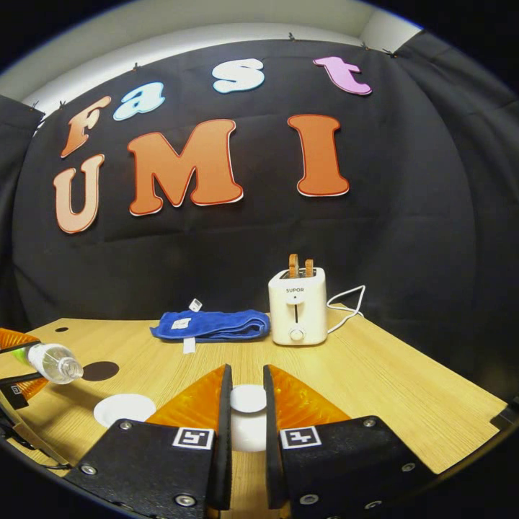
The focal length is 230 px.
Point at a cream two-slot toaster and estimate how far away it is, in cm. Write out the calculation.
Position in the image: (296, 306)
Edges: (269, 302), (326, 299)
Size in the image = √((326 - 269)² + (302 - 299)²) = 57 px
True size ≈ 11.4 cm
Depth = focal length · true size / size in the image = 230 · 11.4 / 57 = 46.0 cm
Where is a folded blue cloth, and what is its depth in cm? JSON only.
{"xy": [211, 324], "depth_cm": 57.0}
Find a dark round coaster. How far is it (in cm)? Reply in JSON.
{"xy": [100, 370], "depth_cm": 37.5}
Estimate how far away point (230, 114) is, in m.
0.583
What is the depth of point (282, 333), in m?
0.457
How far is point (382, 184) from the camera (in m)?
0.532
